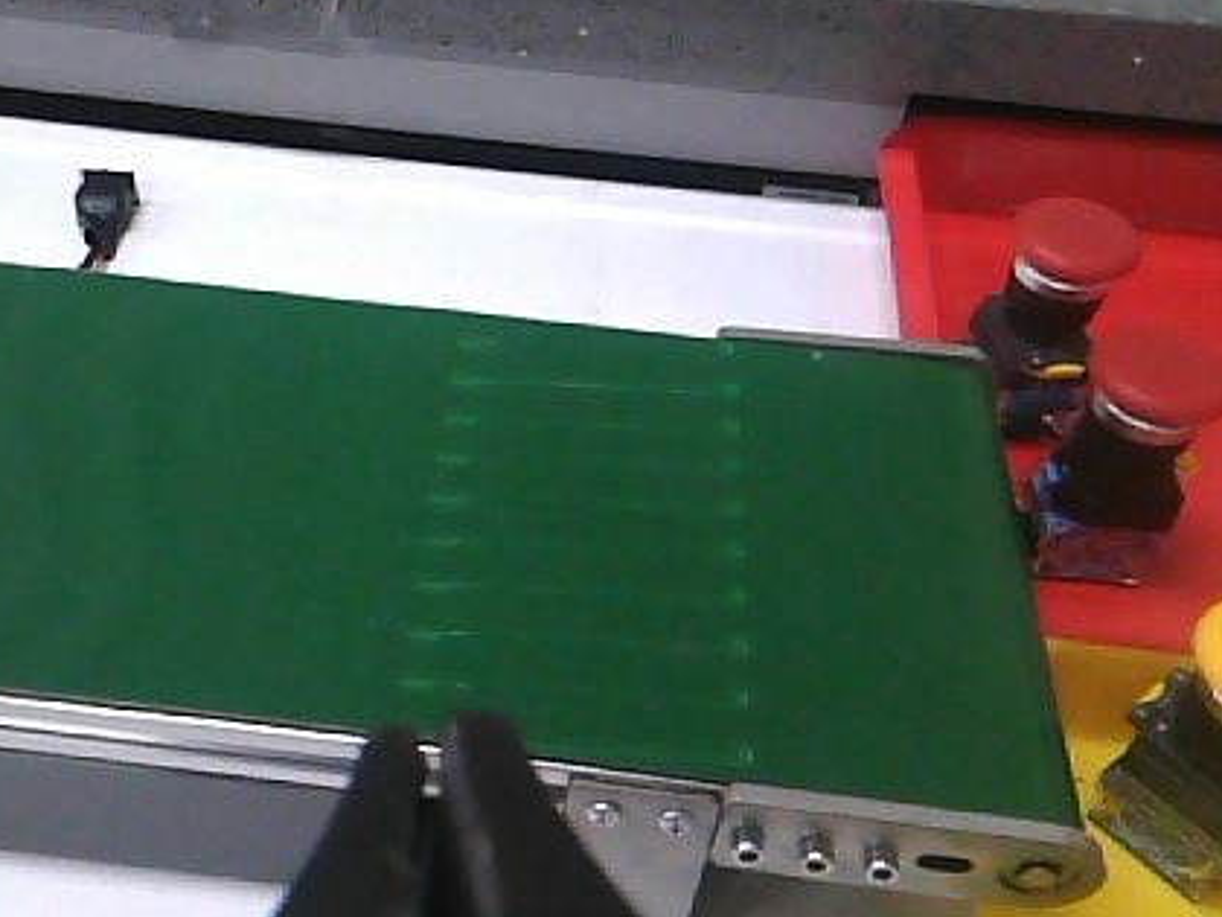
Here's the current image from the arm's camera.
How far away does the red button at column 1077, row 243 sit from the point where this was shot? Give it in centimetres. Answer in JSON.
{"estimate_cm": 43.4}
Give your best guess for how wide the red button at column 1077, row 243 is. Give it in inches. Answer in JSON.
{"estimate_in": 1.4}
